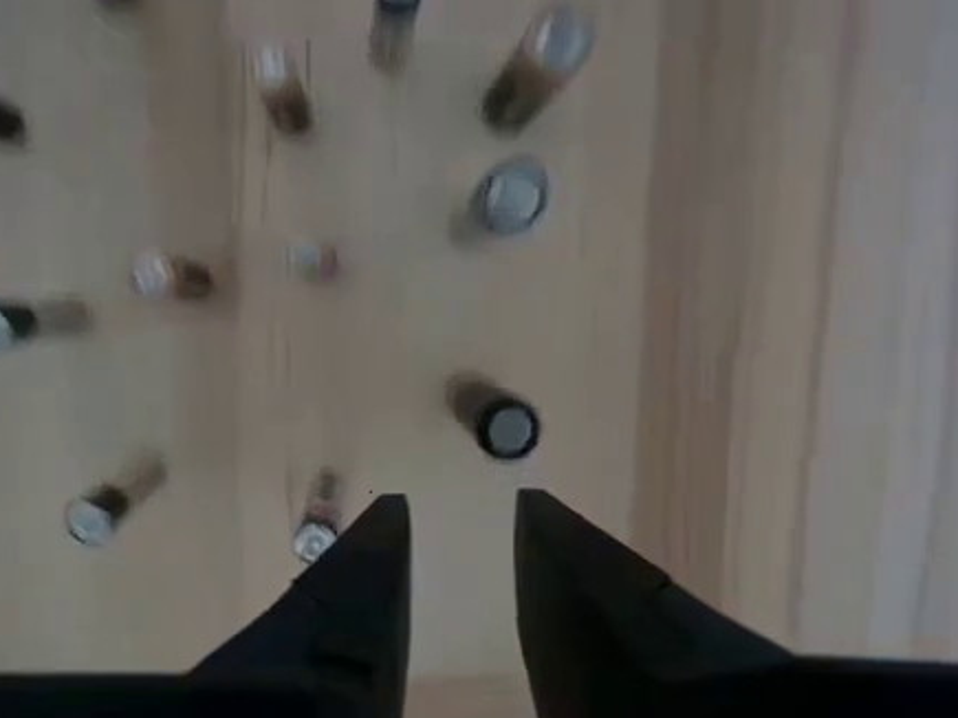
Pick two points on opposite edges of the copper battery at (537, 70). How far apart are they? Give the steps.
Real span ≈ 1.3 cm
Edges: (511, 53), (562, 87)
Span in the image = sqrt((562 - 511)^2 + (87 - 53)^2) = 61 px
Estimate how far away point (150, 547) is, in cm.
19.8
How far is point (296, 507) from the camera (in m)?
0.20
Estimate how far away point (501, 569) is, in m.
0.20
